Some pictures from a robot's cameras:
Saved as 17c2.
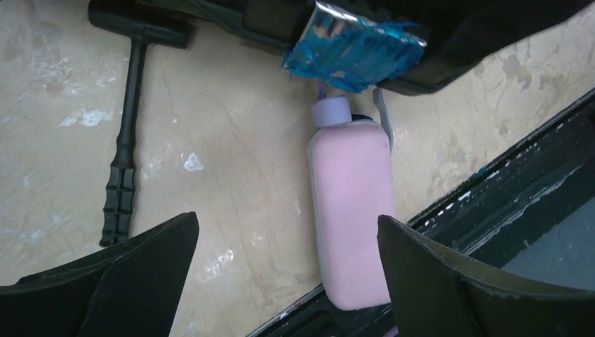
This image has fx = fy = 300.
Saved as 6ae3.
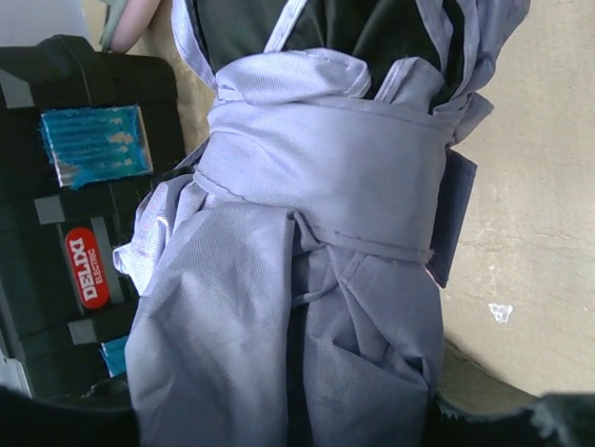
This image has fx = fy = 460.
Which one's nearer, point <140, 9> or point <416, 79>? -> point <416, 79>
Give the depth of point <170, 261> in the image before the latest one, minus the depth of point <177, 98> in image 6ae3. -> -411 mm
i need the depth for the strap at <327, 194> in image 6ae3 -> 73 mm
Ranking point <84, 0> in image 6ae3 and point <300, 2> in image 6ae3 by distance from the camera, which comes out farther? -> point <84, 0> in image 6ae3
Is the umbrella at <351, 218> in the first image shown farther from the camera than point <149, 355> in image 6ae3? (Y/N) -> Y
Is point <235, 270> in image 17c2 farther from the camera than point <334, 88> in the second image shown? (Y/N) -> Y
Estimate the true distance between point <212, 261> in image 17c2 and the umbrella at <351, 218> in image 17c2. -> 144 mm
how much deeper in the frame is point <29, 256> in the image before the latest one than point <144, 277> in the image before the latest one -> 163 mm
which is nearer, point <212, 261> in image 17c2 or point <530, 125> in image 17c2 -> point <212, 261> in image 17c2
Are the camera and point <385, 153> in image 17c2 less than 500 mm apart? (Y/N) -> Y
